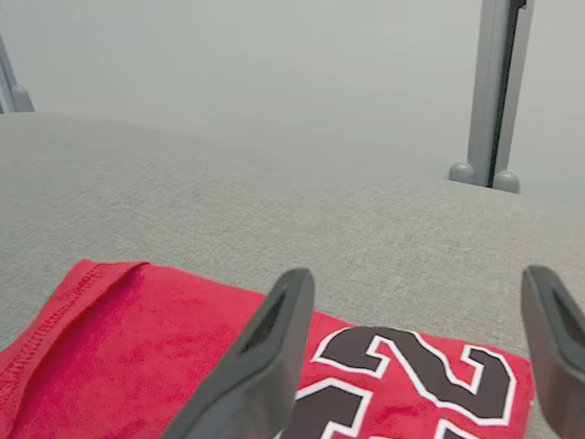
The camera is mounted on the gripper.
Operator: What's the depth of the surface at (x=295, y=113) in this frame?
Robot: 91.4 centimeters
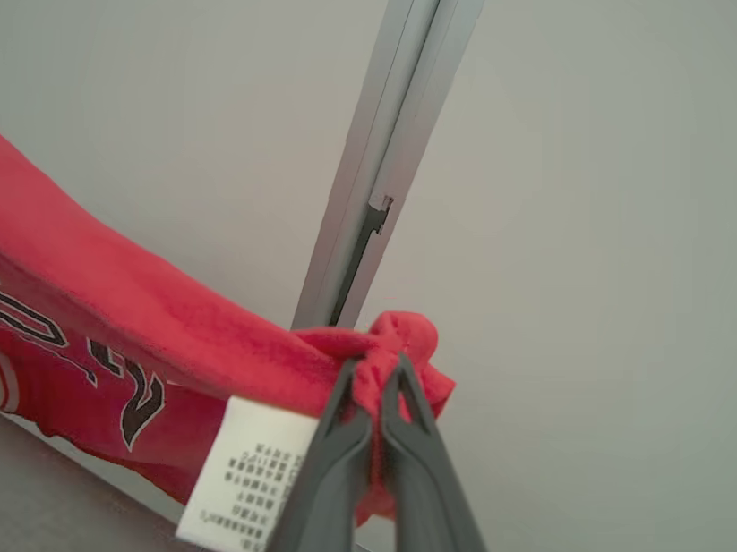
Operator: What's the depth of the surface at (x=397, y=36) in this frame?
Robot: 39.5 centimeters
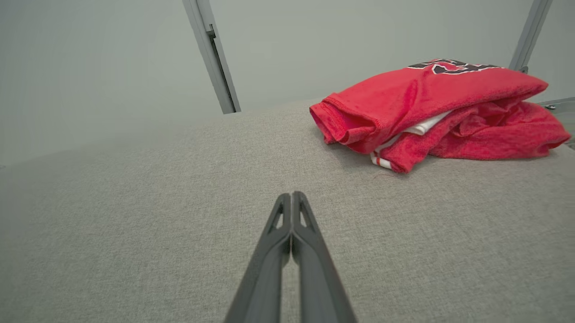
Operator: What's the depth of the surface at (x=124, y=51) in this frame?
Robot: 65.0 centimeters
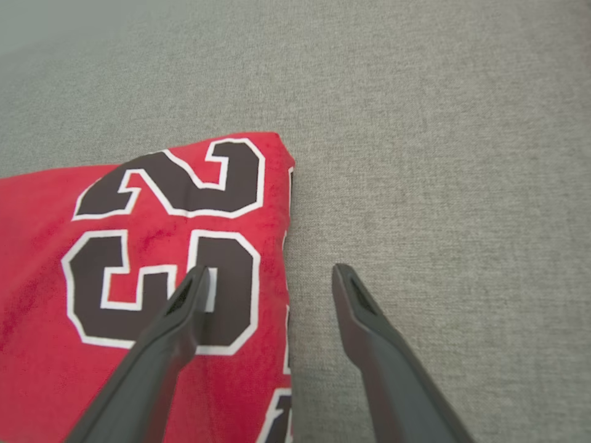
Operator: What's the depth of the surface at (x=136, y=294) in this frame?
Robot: 10.5 centimeters
